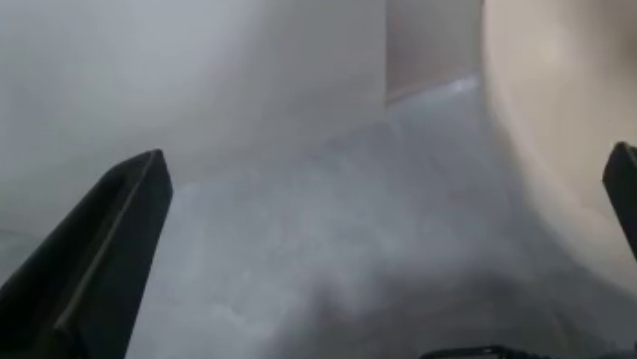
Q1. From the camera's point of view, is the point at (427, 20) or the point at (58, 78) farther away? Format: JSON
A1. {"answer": "point at (427, 20)"}

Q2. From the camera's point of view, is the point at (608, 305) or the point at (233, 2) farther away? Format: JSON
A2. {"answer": "point at (608, 305)"}

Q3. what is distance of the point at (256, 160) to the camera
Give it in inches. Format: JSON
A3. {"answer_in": 27.6}

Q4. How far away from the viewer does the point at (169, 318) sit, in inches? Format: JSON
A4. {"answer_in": 28.4}

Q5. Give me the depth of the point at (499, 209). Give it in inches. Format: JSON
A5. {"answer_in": 28.4}

